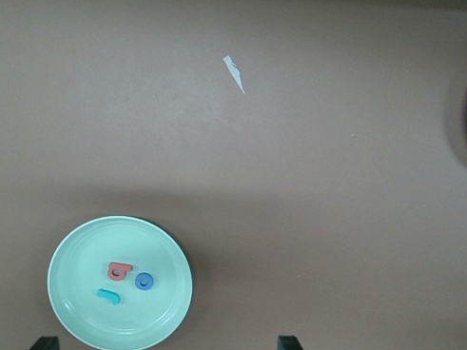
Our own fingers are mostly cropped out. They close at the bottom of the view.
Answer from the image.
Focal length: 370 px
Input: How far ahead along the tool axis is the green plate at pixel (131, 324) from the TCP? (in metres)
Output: 0.358 metres.
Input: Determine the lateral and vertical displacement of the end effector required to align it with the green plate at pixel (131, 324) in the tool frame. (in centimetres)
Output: Left: 7.9 centimetres / down: 14.4 centimetres.
